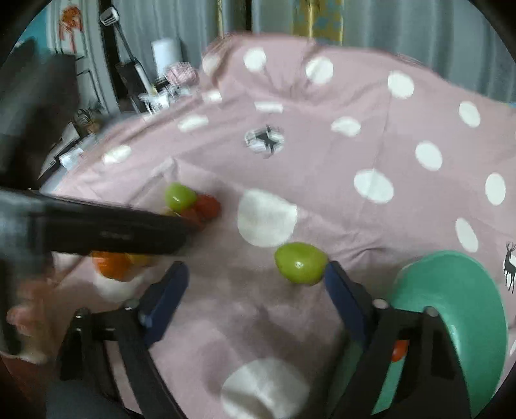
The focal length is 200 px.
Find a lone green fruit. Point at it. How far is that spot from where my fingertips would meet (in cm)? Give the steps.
Where the fingertips would meet: pixel (260, 265), depth ≈ 12.9 cm
Lone green fruit: pixel (299, 263), depth ≈ 16.2 cm
Forward = object depth − fingertip depth = 16.2 − 12.9 = 3.3 cm
Right of the fingertips ≈ 3.3 cm
Down from the fingertips ≈ 0.8 cm
Total distance = √(forward² + right² + down²) = √(3.3² + 3.3² + 0.8²) = 4.7 cm
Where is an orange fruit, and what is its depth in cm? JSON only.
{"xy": [111, 265], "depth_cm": 15.9}
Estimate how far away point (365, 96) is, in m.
0.350
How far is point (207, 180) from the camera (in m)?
0.245
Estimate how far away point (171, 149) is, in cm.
33.8
